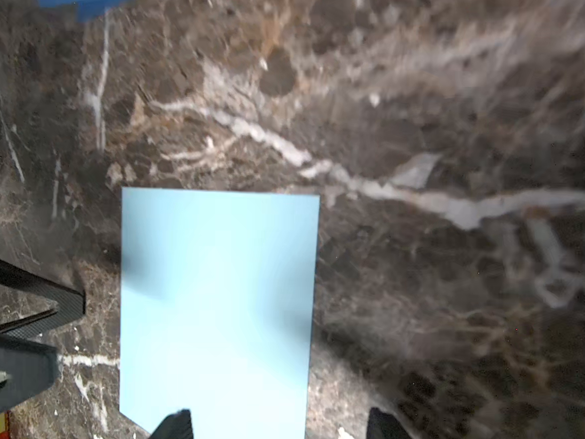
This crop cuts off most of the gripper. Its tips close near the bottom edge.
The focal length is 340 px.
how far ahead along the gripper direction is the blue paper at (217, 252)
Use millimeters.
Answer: 64 mm
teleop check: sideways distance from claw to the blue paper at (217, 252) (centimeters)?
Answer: left 2.6 cm
